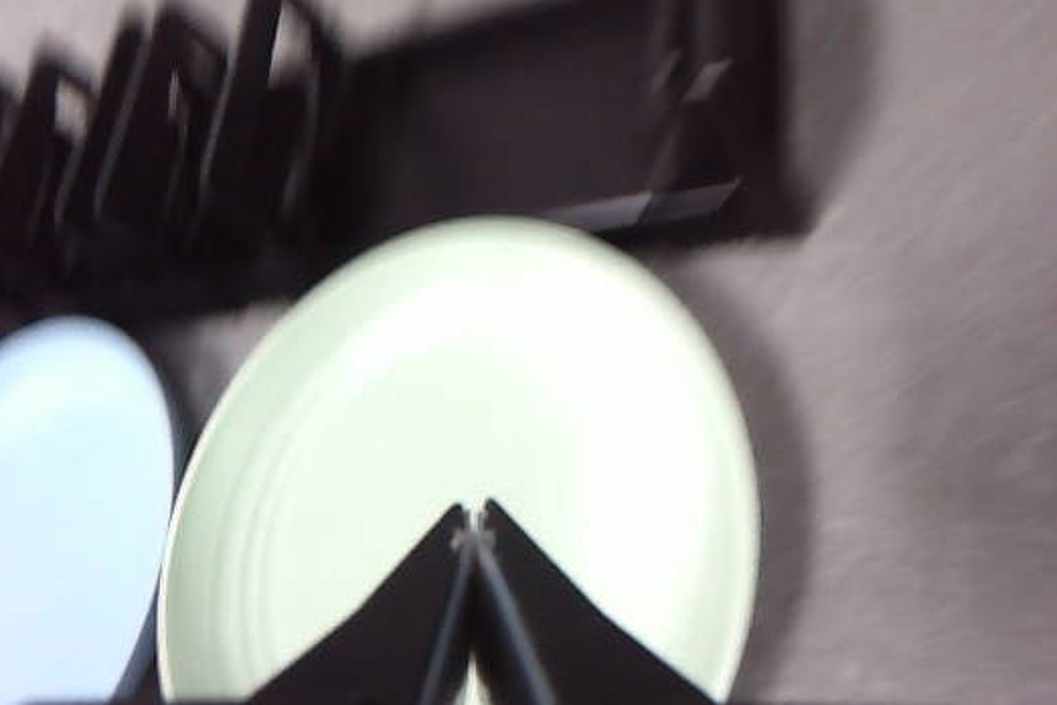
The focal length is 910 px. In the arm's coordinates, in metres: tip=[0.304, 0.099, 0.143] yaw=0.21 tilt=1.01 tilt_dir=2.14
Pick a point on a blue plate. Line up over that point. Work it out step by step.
Blue plate: at (7, 574)
Spot straight below the gripper: (705, 674)
Offset right in the picture ≈ -0.302 m
Offset up in the picture ≈ 0.073 m
Picture right, in the arm's axes = (cos(yaw), sin(yaw)) = (cos(0.21), sin(0.21)) = (0.978, 0.208)
Picture up, in the arm's axes = (-sin(yaw), cos(yaw)) = (-0.208, 0.978)
Move = offset right * picture right + offset up * picture up = -0.302 * (0.978, 0.208) + 0.073 * (-0.208, 0.978) = (-0.311, 0.009) m
Target = tip + move = (0.304, 0.099) + (-0.311, 0.009) = (-0.007, 0.108) m
Distance to move = sqrt((-0.311)^2 + 0.009^2) = 0.311 m
Lined up before moving (within 0.02 m)? 0.311 >= 0.02, so no
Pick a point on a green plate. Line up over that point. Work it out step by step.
Green plate: at (489, 357)
Spot straight below the gripper: (705, 674)
Offset right in the picture ≈ -0.063 m
Offset up in the picture ≈ 0.111 m
Picture right, in the arm's axes = (cos(yaw), sin(yaw)) = (cos(0.21), sin(0.21)) = (0.978, 0.208)
Picture up, in the arm's axes = (-sin(yaw), cos(yaw)) = (-0.208, 0.978)
Move = offset right * picture right + offset up * picture up = -0.063 * (0.978, 0.208) + 0.111 * (-0.208, 0.978) = (-0.085, 0.095) m
Target = tip + move = (0.304, 0.099) + (-0.085, 0.095) = (0.219, 0.194) m
Distance to move = sqrt((-0.085)^2 + 0.095^2) = 0.127 m
Lined up before moving (within 0.02 m)? 0.127 >= 0.02, so no
